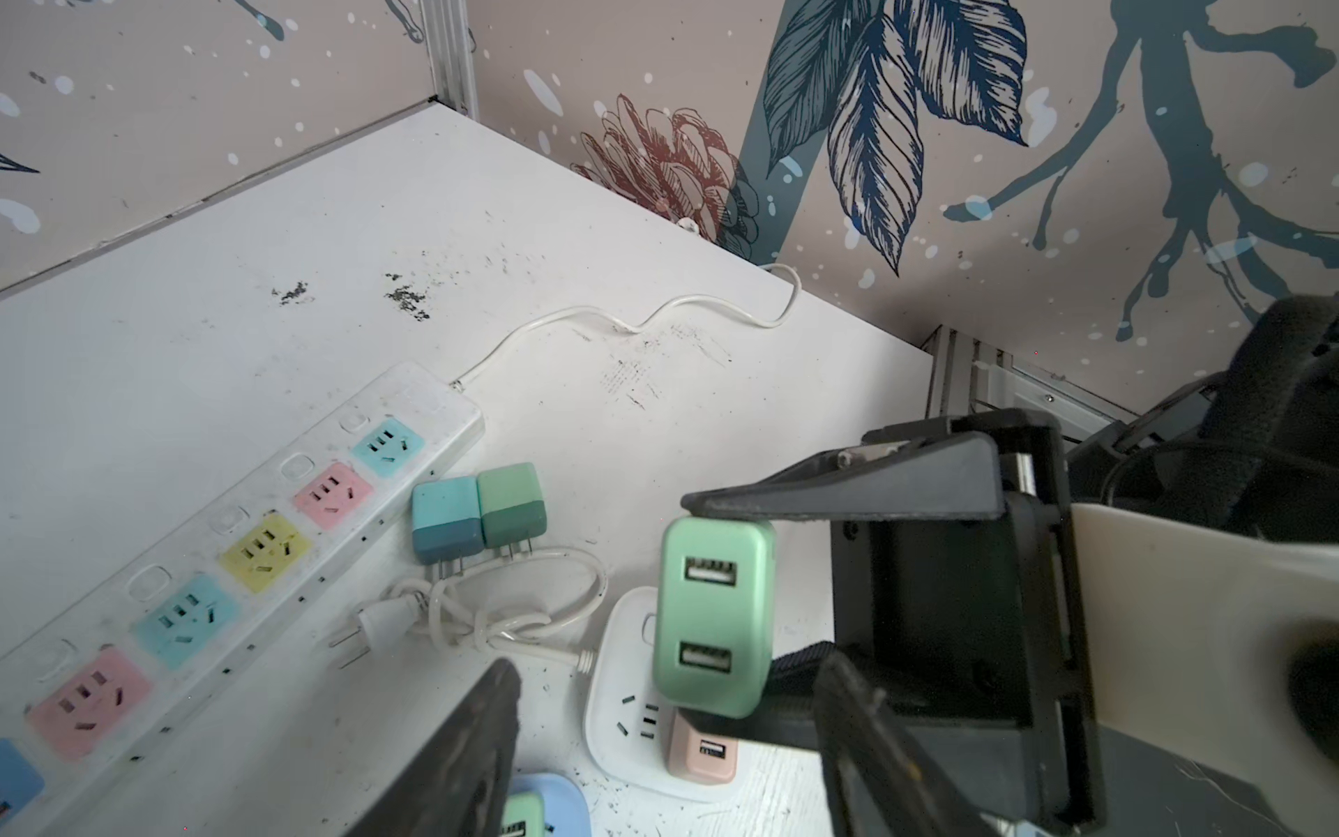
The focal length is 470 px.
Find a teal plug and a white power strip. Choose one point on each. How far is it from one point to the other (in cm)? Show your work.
Teal plug: pixel (718, 565), depth ≈ 11.2 cm
White power strip: pixel (127, 664), depth ≈ 23.3 cm
Difference across the image ≈ 29.2 cm
Depth difference = 23.3 − 11.2 = 12.1 cm
Total distance = √(difference across the image² + depth difference²) = √(29.2² + 12.1²) = 31.6 cm
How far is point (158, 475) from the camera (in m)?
0.312
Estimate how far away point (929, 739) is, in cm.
10.7
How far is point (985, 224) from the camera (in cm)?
48.5
